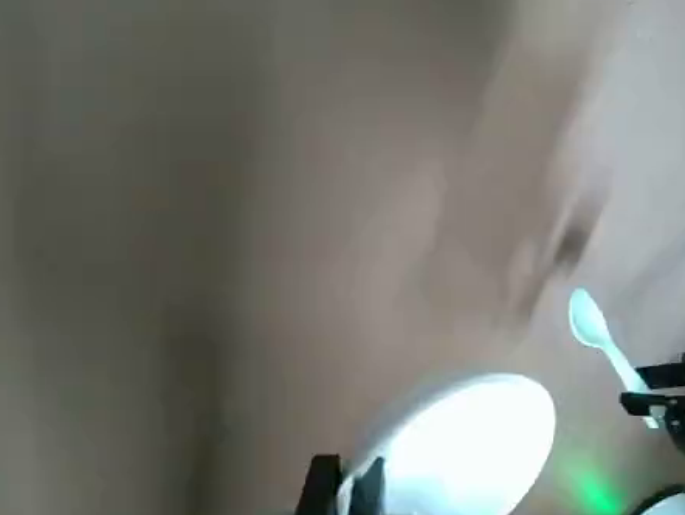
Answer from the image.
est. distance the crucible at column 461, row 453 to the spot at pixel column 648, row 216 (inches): 16
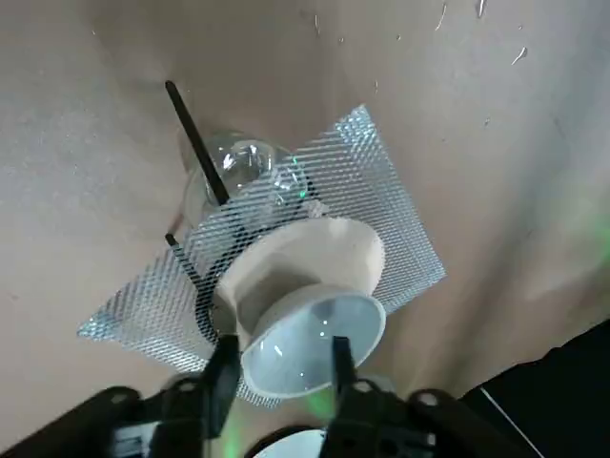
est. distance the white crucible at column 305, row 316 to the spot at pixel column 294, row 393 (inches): 2
